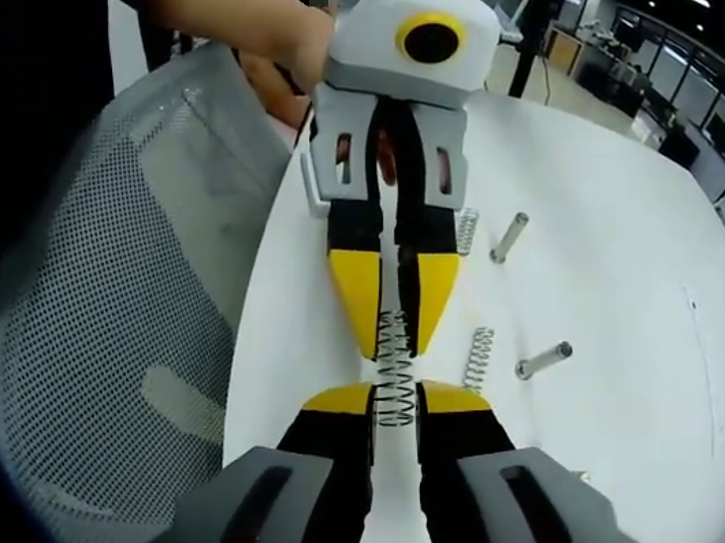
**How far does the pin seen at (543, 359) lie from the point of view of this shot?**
0.163 m.

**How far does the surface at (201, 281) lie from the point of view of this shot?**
0.220 m.

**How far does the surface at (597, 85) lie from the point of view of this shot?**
2.643 m.

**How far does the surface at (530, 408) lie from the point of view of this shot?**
0.178 m.

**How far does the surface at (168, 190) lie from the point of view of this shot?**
0.192 m.

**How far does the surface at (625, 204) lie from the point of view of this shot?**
0.317 m.

